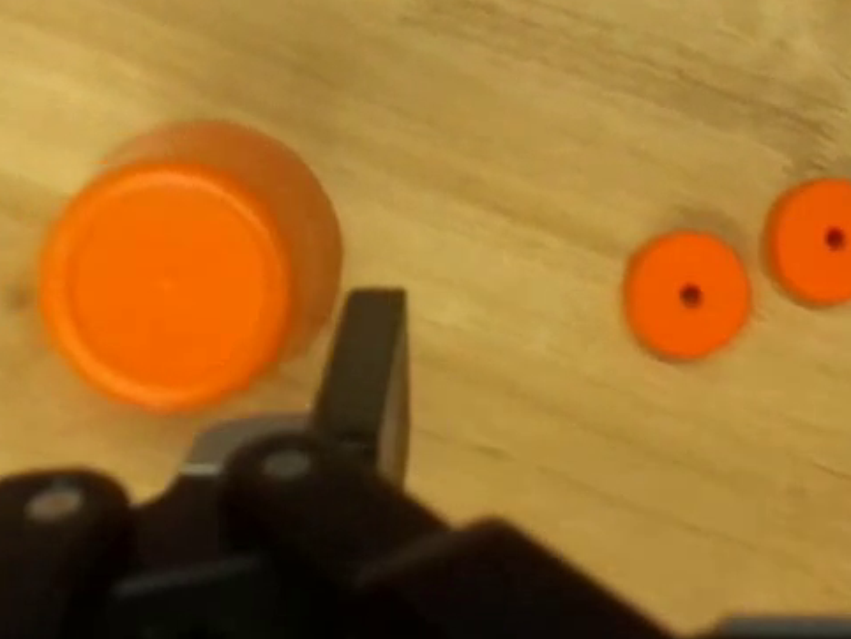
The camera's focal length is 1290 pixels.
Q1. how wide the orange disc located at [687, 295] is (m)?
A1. Approx. 0.038m

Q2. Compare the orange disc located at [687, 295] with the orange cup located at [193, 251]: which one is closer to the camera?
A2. The orange cup

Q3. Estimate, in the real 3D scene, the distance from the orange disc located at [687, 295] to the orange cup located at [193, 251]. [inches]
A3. Approx. 6.2in

